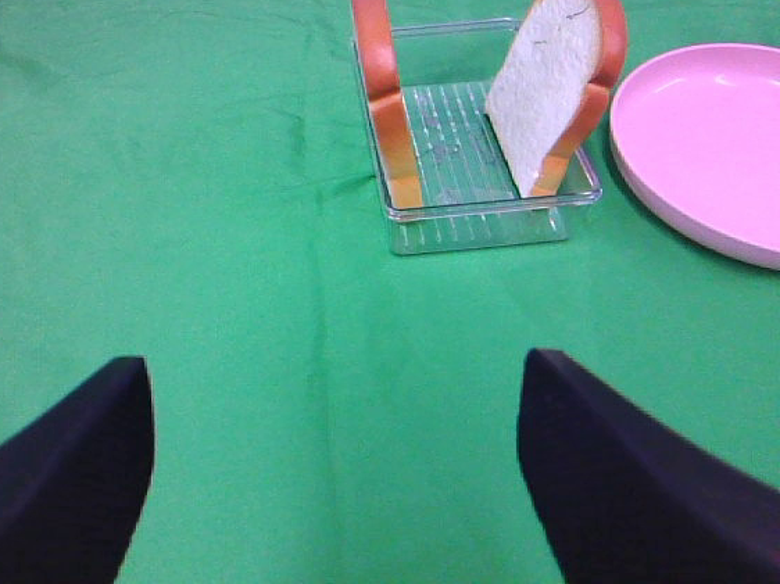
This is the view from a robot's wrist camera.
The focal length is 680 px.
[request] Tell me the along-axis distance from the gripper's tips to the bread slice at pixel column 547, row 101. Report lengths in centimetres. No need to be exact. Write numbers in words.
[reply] Thirty-three centimetres
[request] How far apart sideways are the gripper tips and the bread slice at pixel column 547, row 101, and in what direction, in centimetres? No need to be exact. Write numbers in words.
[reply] Fourteen centimetres to the right
